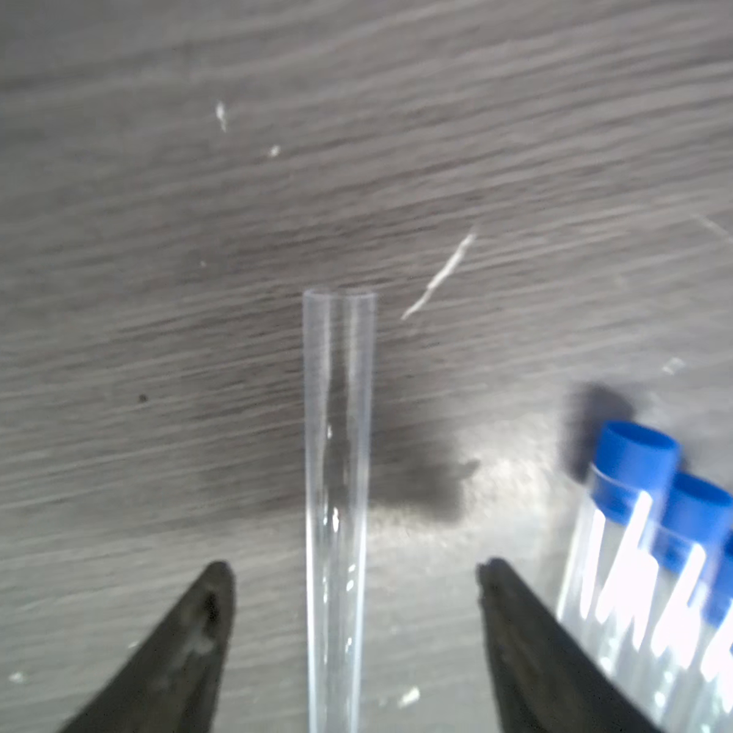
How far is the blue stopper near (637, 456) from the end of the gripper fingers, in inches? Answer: Around 2.8 in
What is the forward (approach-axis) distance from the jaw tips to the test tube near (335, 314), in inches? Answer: Around 1.0 in
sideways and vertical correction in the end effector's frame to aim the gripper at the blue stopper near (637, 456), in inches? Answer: Right: 2.6 in and up: 1.1 in
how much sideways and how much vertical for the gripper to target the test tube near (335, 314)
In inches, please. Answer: Left: 0.1 in and up: 2.1 in
